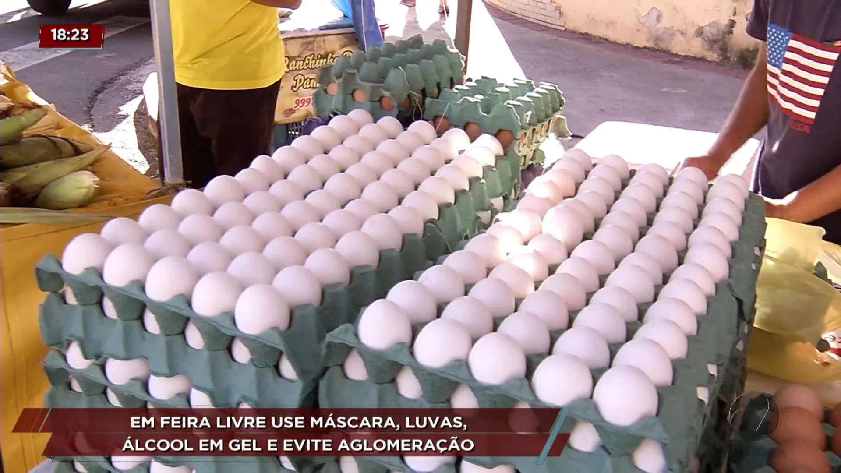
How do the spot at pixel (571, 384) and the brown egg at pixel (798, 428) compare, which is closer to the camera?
the spot at pixel (571, 384)
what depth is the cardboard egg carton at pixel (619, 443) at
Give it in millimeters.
743 millimetres
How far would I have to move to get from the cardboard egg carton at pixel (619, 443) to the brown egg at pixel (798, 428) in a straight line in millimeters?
291 millimetres
